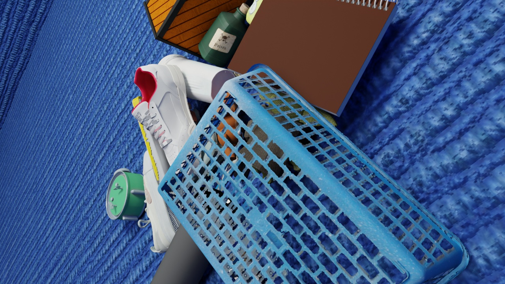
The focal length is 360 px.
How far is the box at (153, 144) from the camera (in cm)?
76.8
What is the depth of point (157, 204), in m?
0.748
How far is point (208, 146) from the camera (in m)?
0.704
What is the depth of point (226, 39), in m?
0.708
